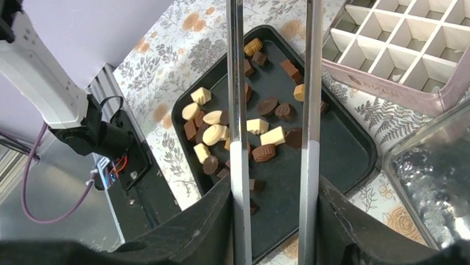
Suppose the black tray near (348,146) gets flicked horizontally so it crosses the whole picture before leaving. Does it go right or left?
left

From which side should air be blown at the black tray near (348,146) to move it toward the photo's middle, right or left?
right

